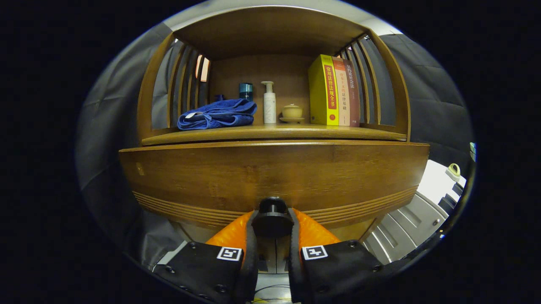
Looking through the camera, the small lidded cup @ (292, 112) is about 46.5 cm away.
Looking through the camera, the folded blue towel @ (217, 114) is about 26.7 cm away.
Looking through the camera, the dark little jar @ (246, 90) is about 46.5 cm away.
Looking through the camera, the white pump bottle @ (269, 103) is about 48.9 cm away.
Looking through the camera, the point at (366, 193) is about 15.4 cm away.
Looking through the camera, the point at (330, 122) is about 38.0 cm away.
